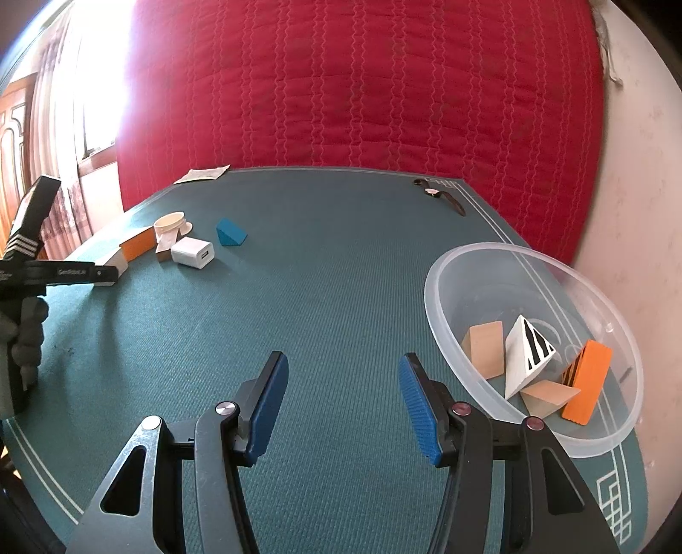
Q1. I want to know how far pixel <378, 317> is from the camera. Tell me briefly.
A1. 0.208 m or so.

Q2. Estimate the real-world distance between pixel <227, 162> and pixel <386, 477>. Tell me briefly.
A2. About 0.797 m apart.

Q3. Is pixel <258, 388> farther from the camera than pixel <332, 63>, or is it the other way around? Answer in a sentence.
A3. I'd go with pixel <332, 63>.

